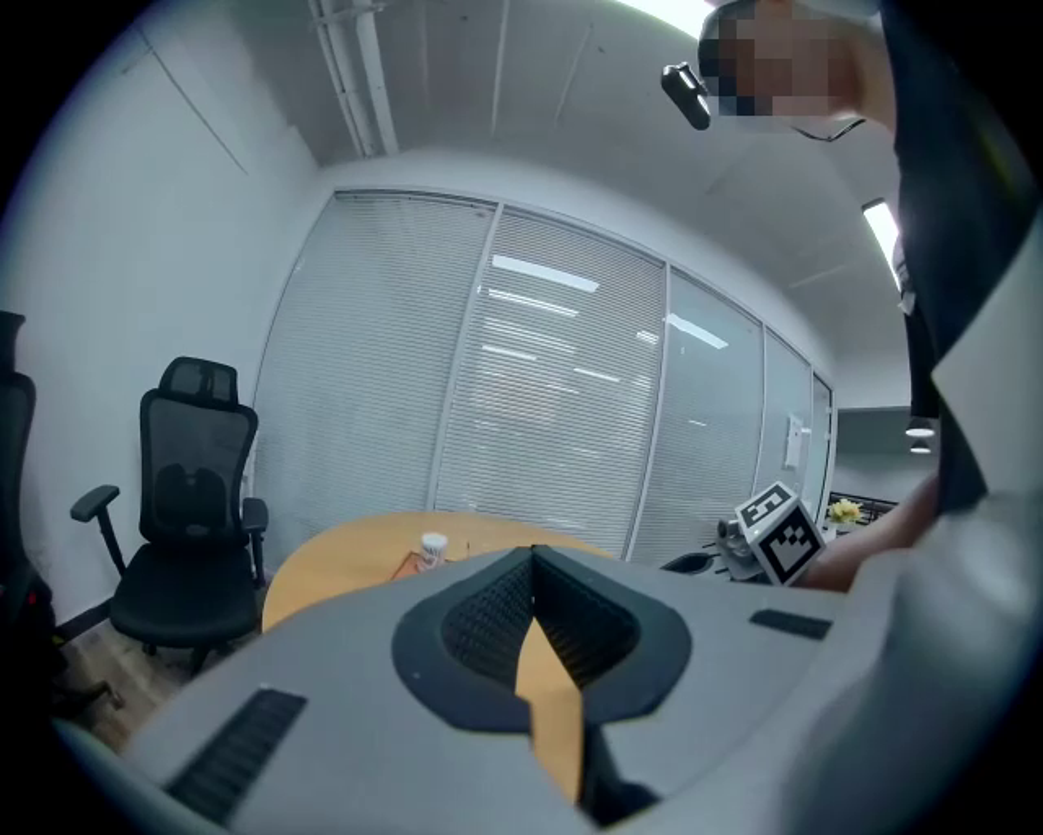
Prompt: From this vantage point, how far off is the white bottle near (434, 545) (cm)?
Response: 43.4 cm.

